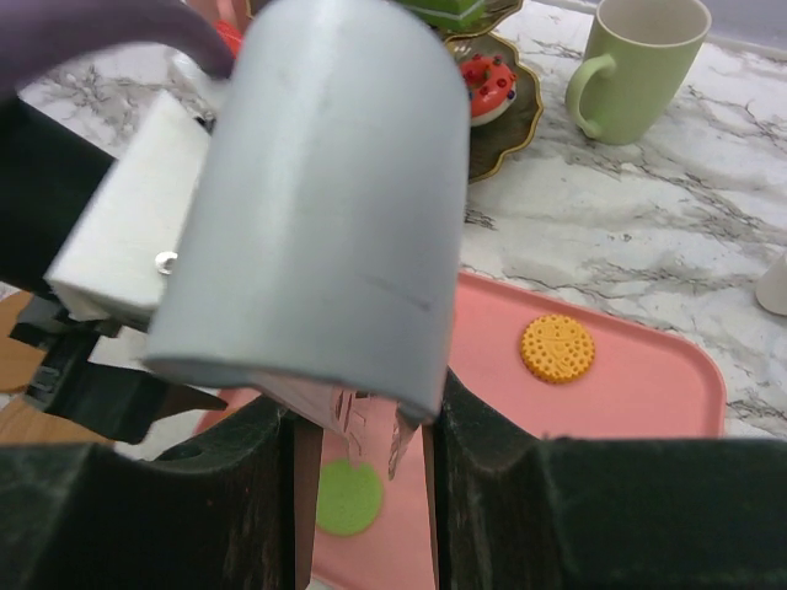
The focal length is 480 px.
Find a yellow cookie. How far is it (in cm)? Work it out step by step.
Position in the image: (558, 349)
Opposite edges: (531, 323), (582, 374)
Apparent size = √((582 - 531)² + (374 - 323)²) = 72 px
Physical size ≈ 4.7 cm
Distance from the camera = focal length · physical size / apparent size = 480 · 4.7 / 72 = 31.3 cm
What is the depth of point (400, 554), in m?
0.276
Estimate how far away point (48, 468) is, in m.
0.036
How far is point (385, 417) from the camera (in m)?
0.313
